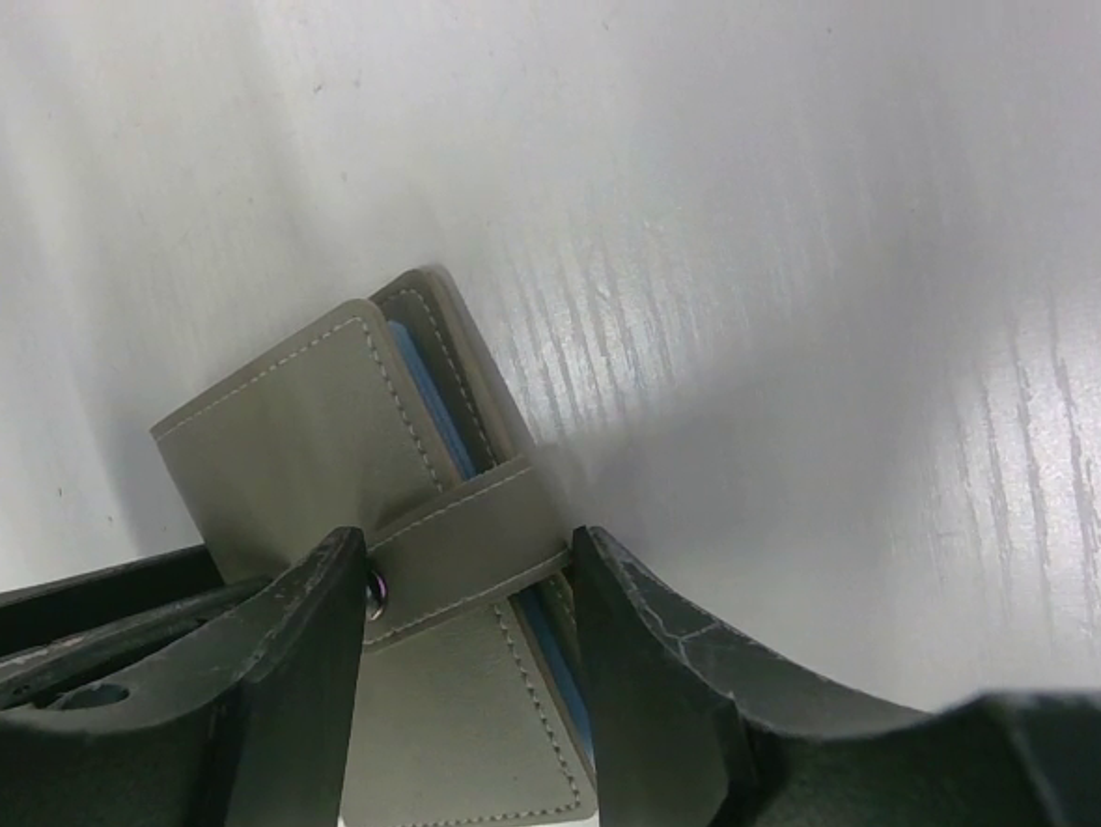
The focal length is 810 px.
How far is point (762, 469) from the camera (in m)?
0.14
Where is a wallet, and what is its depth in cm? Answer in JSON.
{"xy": [361, 434], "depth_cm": 15.6}
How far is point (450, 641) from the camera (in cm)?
15.6
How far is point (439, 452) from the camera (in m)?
0.15
